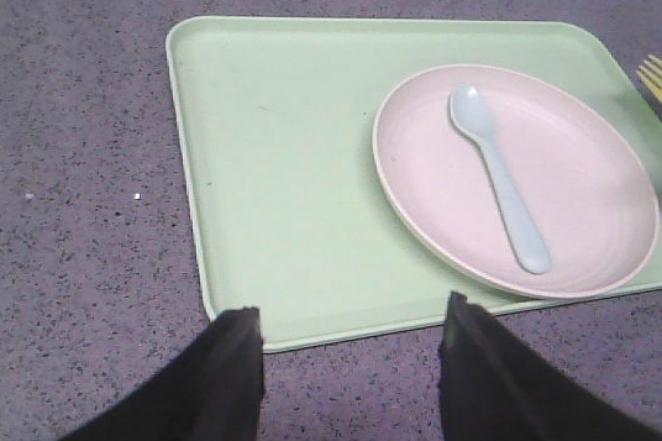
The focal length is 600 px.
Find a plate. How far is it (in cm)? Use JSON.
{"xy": [582, 180], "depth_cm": 44.1}
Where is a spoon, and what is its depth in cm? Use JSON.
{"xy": [469, 113], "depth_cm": 44.7}
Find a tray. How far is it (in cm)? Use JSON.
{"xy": [303, 240], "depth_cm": 36.3}
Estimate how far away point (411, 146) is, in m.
0.42
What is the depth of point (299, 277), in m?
0.35
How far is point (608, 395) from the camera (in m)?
0.35
